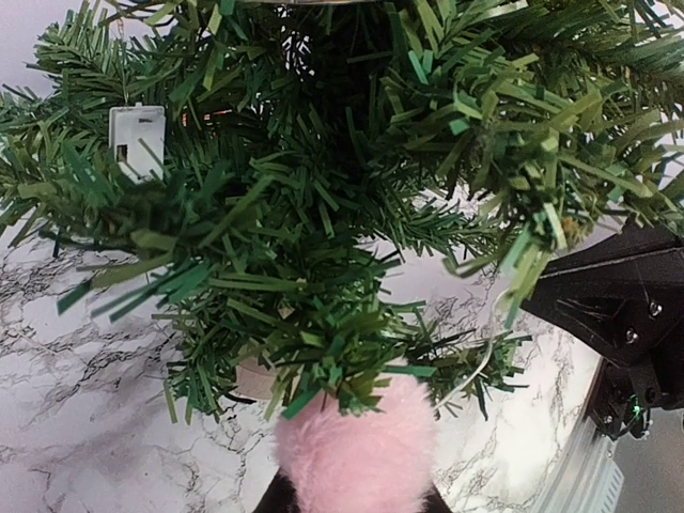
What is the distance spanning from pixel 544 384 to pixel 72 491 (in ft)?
1.475

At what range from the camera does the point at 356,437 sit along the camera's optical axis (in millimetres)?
60

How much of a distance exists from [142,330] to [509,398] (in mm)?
342

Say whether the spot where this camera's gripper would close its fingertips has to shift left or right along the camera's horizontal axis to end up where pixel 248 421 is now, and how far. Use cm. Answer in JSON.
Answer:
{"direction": "left", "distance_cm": 7.1}

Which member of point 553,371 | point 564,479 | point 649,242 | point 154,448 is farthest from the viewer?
point 553,371

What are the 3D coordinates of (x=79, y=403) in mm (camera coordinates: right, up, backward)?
(-182, -94, -184)

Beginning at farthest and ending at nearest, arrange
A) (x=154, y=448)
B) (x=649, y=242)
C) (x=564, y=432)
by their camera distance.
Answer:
(x=564, y=432)
(x=154, y=448)
(x=649, y=242)

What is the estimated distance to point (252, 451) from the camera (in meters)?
0.217

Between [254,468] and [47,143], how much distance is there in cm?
22.0

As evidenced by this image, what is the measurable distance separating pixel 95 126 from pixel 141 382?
0.608 feet

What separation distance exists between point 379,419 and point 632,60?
10.3 centimetres

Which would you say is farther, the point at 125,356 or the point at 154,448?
the point at 125,356

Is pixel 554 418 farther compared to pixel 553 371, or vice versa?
pixel 553 371

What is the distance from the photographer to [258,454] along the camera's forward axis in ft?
0.711

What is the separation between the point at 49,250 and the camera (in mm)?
235

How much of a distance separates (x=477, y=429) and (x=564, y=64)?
30.6 cm

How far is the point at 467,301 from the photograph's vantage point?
15.35 inches

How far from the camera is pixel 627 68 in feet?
0.205

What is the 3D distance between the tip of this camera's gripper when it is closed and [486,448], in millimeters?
253

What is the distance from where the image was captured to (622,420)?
365 mm

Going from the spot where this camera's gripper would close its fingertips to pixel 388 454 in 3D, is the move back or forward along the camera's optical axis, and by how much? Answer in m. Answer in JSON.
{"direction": "back", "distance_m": 0.034}

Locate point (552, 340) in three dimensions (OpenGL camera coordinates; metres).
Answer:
(0.263, -0.099, -0.410)

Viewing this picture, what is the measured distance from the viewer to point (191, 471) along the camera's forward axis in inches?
7.54

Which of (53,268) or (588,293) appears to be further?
(53,268)

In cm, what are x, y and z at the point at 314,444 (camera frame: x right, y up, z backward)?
(-0.6, -3.3, -6.1)

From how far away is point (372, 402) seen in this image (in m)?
0.063

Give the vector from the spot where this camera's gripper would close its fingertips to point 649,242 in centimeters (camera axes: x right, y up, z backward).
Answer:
(12.8, 6.2, -2.5)
